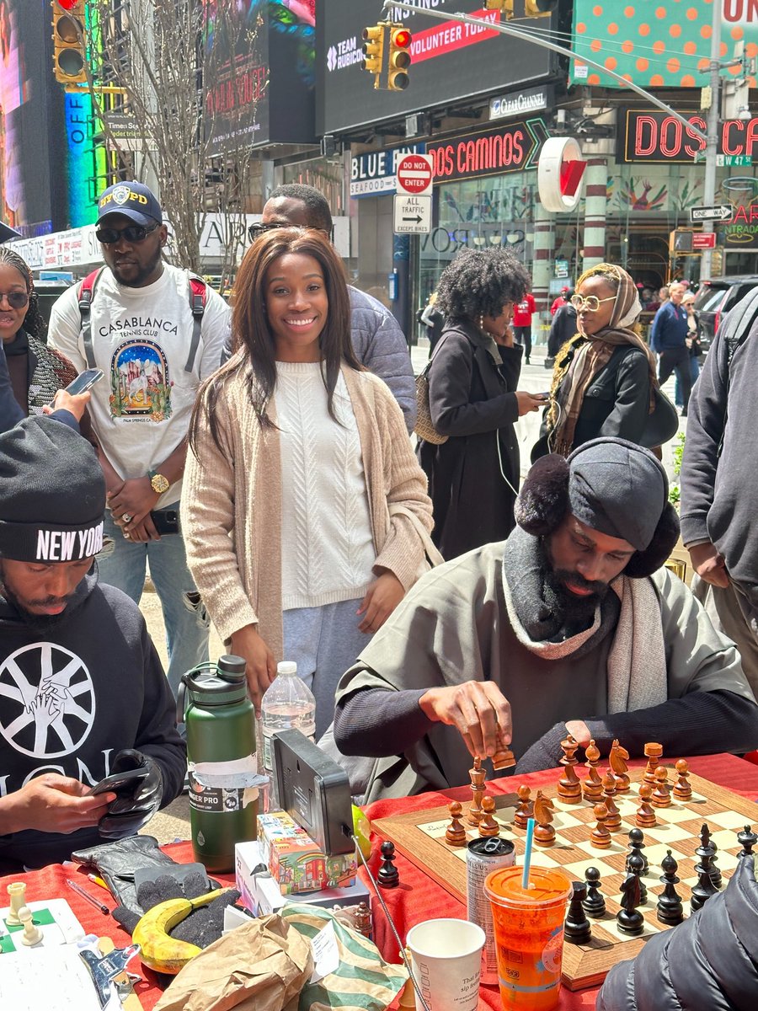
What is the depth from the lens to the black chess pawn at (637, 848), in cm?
203.5
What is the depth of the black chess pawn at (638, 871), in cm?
191.9
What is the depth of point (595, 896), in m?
1.840
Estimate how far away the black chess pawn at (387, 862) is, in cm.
194.8
